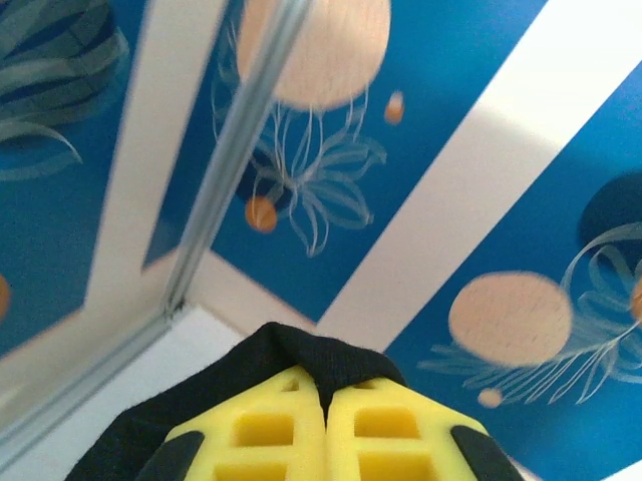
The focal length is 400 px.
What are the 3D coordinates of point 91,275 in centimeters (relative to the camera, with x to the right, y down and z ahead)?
(-29.9, 4.6, 51.0)

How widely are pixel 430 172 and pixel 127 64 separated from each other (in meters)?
0.393

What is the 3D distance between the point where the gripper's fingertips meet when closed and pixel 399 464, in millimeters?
36

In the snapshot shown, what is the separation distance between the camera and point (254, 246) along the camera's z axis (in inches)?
27.94

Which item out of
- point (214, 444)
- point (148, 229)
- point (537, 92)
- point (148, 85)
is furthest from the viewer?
point (148, 229)

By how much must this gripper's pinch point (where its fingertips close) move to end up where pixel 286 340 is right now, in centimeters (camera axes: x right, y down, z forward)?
(-1.0, -1.0, 0.3)

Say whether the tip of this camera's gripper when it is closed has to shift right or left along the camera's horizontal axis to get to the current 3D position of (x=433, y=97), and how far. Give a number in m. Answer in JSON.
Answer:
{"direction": "right", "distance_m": 0.147}

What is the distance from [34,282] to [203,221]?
310 mm

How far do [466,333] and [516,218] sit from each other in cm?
20.4

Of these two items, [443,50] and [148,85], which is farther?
[443,50]

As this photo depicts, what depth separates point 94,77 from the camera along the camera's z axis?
33.2cm

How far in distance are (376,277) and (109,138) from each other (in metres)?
0.429

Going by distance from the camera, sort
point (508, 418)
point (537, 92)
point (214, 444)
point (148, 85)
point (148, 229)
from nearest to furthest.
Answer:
point (214, 444), point (148, 85), point (537, 92), point (148, 229), point (508, 418)

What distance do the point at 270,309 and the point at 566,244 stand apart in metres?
0.500

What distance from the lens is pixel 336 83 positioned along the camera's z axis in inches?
21.82

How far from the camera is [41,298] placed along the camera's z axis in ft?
1.455

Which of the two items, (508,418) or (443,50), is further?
(508,418)

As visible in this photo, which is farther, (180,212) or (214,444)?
(180,212)

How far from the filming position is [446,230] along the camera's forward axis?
0.581 metres

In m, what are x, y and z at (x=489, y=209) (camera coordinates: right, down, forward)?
(0.234, -0.042, 0.549)

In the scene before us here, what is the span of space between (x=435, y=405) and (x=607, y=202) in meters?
0.552

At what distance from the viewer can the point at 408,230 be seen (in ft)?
1.972

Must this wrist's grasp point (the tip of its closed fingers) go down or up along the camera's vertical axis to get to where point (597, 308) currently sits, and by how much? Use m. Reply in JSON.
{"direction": "down", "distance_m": 0.061}

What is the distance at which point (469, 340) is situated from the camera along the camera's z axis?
0.636 meters

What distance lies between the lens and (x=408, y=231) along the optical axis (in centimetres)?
60.2

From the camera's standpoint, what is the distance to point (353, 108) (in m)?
0.560

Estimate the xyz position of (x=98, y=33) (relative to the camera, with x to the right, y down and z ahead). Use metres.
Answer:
(-0.177, -0.164, 0.310)
